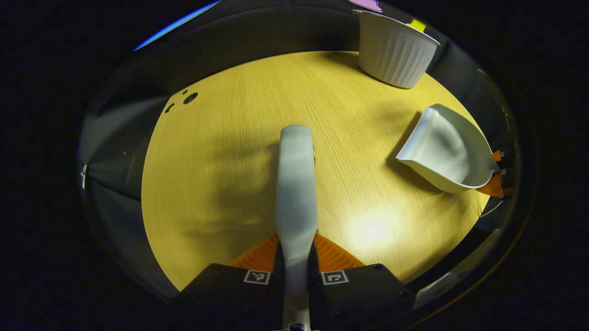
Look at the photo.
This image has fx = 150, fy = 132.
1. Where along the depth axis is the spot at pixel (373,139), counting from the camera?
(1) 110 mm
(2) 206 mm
2
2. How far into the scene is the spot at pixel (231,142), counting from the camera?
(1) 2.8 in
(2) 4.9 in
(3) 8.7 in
3
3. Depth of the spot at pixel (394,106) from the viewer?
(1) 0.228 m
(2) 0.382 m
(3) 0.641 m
1
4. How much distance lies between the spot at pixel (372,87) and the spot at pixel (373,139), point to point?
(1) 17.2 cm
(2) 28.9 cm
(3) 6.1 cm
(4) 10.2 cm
1
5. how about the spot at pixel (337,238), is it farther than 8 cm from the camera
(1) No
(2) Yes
2
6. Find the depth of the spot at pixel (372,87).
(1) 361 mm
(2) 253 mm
2
